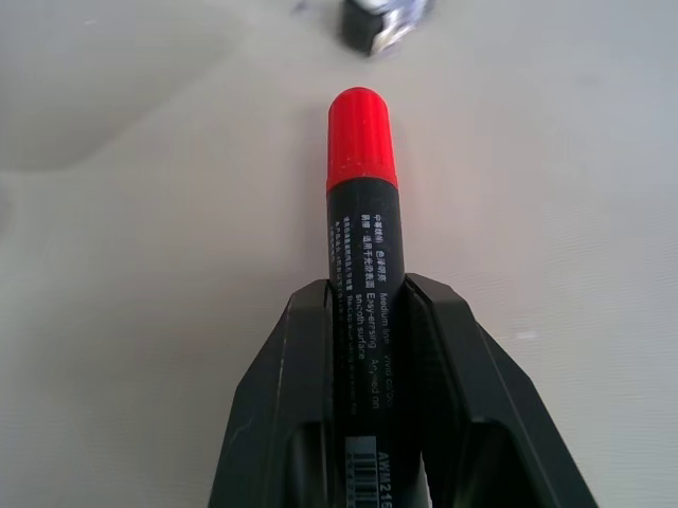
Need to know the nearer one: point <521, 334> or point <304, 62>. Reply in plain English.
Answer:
From the camera's viewpoint, the closer of point <521, 334> and point <304, 62> is point <521, 334>.
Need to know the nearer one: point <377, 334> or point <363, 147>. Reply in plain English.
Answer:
From the camera's viewpoint, the closer of point <377, 334> and point <363, 147> is point <377, 334>.
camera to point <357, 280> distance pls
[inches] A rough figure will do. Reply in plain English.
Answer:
From where the picture was taken, point <357, 280> is about 3 in away.
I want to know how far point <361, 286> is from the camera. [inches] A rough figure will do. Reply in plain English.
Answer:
Point <361, 286> lies at roughly 3 in from the camera.
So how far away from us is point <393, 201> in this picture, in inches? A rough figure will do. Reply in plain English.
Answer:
Measured from the camera, point <393, 201> is 4 in away.
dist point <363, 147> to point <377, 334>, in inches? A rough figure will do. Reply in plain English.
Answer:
Point <377, 334> lies at a distance from point <363, 147> of about 2 in.
